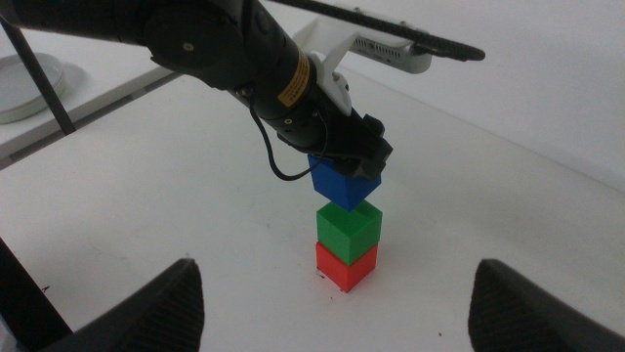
The physical width of the green cube comes out to 2.8 inches.
Of the green cube and the thin dark pole at pixel <55, 102>, the one farther from the camera is the thin dark pole.
